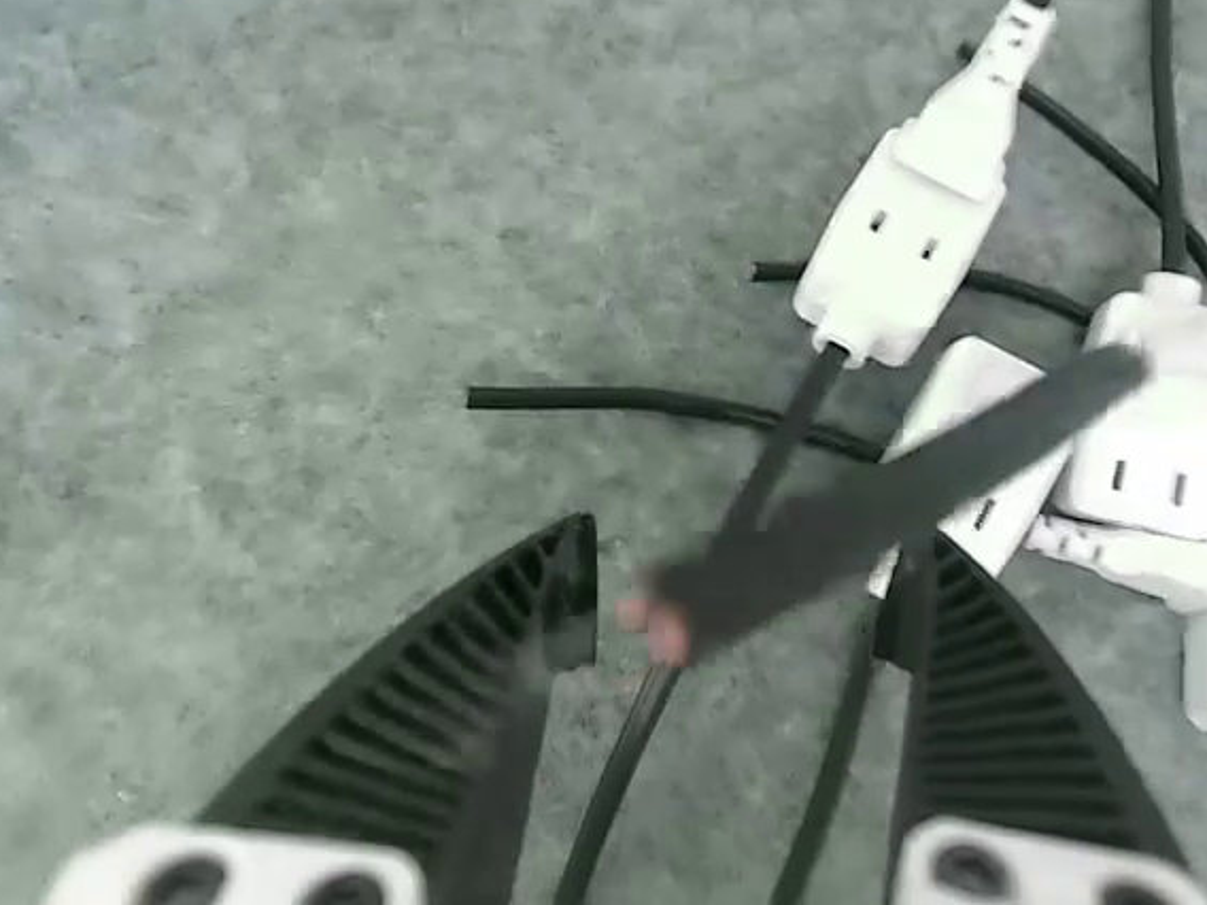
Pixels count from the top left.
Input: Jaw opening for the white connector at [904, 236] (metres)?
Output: 0.028 metres
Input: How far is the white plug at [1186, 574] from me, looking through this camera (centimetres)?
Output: 19.9 centimetres
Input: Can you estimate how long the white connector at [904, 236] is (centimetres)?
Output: 7.5 centimetres
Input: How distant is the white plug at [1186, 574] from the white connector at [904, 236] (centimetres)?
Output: 9.1 centimetres
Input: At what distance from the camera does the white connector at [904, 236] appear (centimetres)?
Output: 19.9 centimetres
